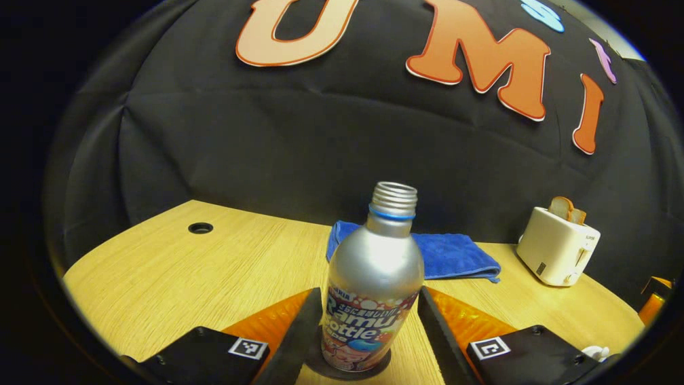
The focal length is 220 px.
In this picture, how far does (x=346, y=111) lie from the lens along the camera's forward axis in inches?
14.18

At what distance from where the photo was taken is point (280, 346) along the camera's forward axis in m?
0.08

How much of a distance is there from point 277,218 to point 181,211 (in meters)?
0.23

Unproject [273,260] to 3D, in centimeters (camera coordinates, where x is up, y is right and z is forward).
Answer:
(-10.7, -10.0, 28.5)

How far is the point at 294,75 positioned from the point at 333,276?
15.03 inches

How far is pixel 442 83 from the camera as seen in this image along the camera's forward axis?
1.078 feet

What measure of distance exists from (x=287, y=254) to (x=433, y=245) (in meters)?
0.26

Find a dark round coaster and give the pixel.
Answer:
(342, 371)

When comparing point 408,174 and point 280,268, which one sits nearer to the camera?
point 280,268

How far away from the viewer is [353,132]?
0.37 metres

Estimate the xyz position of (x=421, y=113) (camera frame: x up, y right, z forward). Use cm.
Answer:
(16.6, 14.2, 35.5)

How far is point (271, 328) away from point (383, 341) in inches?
2.86

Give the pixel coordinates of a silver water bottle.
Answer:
[373,291]

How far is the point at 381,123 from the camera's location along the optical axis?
0.37 m

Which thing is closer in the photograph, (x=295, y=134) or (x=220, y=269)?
(x=220, y=269)

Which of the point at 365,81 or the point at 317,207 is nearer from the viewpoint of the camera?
the point at 365,81

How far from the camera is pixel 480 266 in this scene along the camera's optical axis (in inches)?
11.58

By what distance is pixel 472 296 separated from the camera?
245 mm

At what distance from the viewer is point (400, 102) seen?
0.35m
